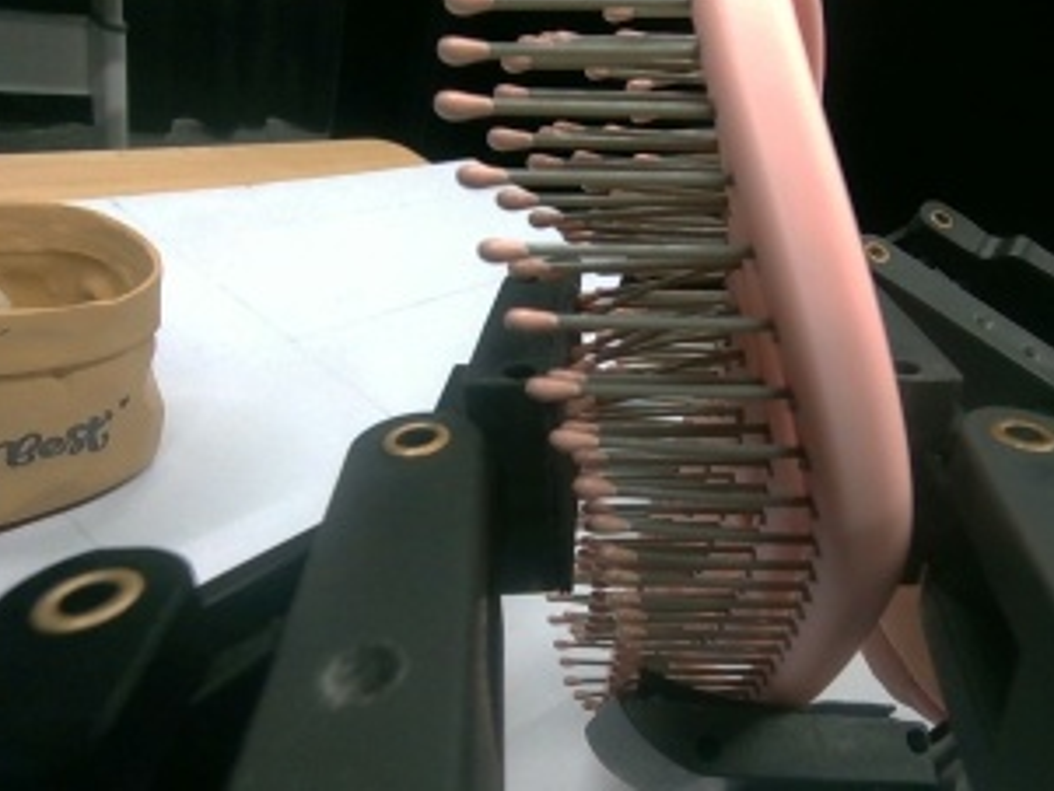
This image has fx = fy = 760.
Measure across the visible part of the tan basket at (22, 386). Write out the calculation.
Physical size ≈ 9.9 cm
Edge pixels: (31, 204), (31, 519)
Size in the image = 519 − 204 = 315 px
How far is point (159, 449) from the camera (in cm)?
27.5
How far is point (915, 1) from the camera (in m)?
1.014
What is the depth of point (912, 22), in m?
1.023
